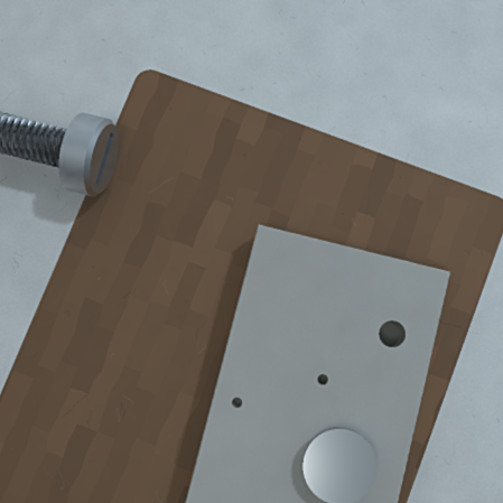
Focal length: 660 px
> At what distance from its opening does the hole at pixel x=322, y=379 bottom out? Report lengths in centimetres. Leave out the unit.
0.9
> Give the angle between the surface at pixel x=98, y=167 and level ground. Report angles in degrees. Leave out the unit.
87
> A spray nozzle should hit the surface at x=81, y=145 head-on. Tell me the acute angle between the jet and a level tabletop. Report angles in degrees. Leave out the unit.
89
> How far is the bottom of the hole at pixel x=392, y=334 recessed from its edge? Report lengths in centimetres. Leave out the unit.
1.9
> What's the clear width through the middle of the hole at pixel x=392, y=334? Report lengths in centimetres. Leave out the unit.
1.2
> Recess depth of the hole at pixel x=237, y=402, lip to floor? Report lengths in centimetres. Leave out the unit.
0.7
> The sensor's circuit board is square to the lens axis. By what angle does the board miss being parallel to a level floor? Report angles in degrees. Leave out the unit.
9
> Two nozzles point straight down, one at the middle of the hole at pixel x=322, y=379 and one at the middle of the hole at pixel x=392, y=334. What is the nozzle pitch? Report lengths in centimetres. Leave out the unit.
3.8
